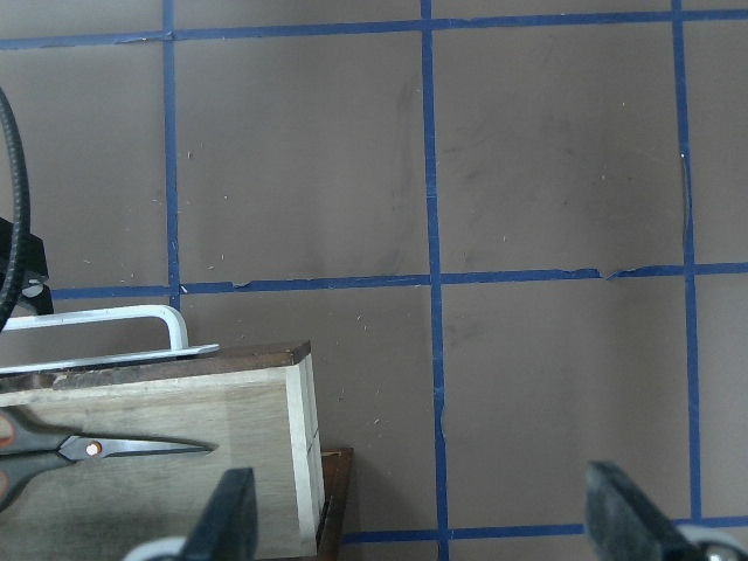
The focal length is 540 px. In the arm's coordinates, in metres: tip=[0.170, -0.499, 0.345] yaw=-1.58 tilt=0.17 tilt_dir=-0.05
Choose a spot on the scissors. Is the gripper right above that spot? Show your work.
Scissors: pixel (37, 449)
Going straight down, the gripper lands at: (391, 369)
Error right in the image: about -0.217 m
Error up in the image: about -0.027 m
Image right, in the arm's axes = (cos(yaw), sin(yaw)) = (cos(-1.58), sin(-1.58)) = (-0.009, -1.000)
Image up, in the arm's axes = (-sin(yaw), cos(yaw)) = (1.000, -0.009)
Move = error right * image right + error up * image up = -0.217 * (-0.009, -1.000) + (-0.027) * (1.000, -0.009) = (-0.025, 0.217) m
Target = tip + move = (0.170, -0.499) + (-0.025, 0.217) = (0.145, -0.282) m
Length of the move = sqrt((-0.025)^2 + 0.217^2) = 0.218 m
Lined up (within 0.02 m)? 0.218 >= 0.02, so no
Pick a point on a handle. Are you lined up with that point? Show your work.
Handle: pixel (19, 470)
Going straight down, the gripper lands at: (391, 369)
Error right in the image: about -0.228 m
Error up in the image: about -0.039 m
Image right, in the arm's axes = (cos(yaw), sin(yaw)) = (cos(-1.58), sin(-1.58)) = (-0.009, -1.000)
Image up, in the arm's axes = (-sin(yaw), cos(yaw)) = (1.000, -0.009)
Move = error right * image right + error up * image up = -0.228 * (-0.009, -1.000) + (-0.039) * (1.000, -0.009) = (-0.037, 0.228) m
Target = tip + move = (0.170, -0.499) + (-0.037, 0.228) = (0.133, -0.271) m
Length of the move = sqrt((-0.037)^2 + 0.228^2) = 0.231 m
Lined up (within 0.02 m)? 0.231 >= 0.02, so no
